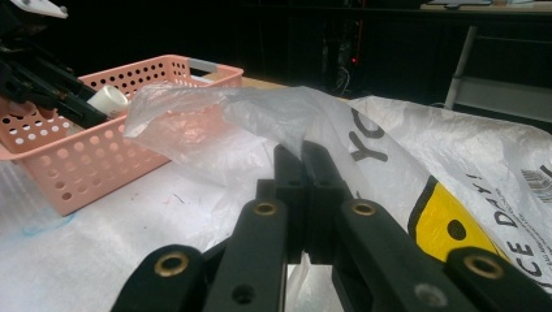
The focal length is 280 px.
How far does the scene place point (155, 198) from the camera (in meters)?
0.31

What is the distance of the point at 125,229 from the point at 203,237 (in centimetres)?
8.2

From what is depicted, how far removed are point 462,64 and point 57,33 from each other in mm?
1652

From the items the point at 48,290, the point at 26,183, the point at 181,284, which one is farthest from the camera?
the point at 26,183

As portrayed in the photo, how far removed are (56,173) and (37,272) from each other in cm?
8.9

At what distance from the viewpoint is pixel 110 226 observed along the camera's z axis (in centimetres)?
27.9

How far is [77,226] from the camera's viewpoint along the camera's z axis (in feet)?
0.92

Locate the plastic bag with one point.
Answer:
(415, 168)

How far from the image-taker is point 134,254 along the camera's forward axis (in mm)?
250

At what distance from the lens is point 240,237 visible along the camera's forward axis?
0.06 meters

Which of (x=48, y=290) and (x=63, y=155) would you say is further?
(x=63, y=155)

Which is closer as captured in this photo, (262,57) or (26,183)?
(26,183)

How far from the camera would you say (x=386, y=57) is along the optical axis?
1696 mm

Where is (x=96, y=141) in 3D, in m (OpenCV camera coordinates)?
(-0.183, -0.016, 0.288)

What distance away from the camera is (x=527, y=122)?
130.2cm

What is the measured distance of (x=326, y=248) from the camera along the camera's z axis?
0.08 meters

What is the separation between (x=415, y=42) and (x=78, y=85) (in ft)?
5.41

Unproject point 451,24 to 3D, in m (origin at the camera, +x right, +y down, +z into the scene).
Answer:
(0.549, -0.415, 0.874)
